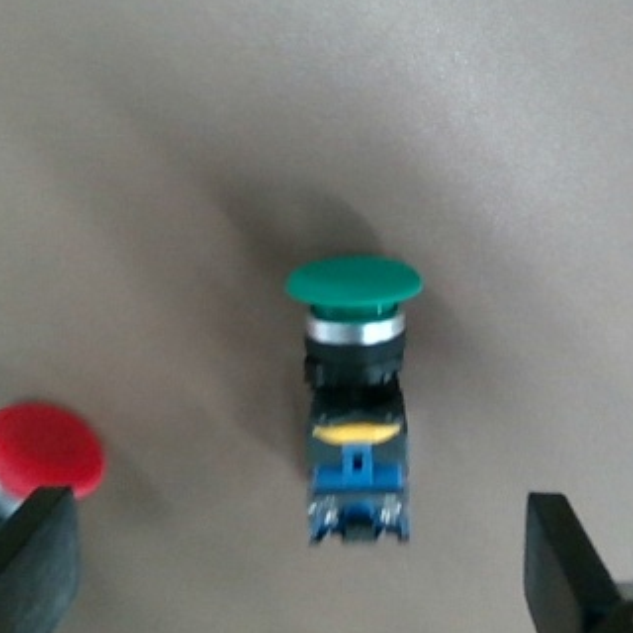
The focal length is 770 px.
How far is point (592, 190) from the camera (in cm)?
23.4
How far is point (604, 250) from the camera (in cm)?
23.7
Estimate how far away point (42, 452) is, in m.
0.226
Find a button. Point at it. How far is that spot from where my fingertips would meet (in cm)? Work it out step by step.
Where the fingertips would meet: at (308, 511), depth ≈ 16.4 cm
Button: at (355, 398), depth ≈ 21.4 cm
Forward = object depth - fingertip depth = 21.4 - 16.4 = 5.0 cm
Right of the fingertips ≈ 1.0 cm
Down from the fingertips ≈ -1.3 cm
Total distance = √(forward² + right² + down²) = √(5.0² + 1.0² + (-1.3)²) = 5.3 cm
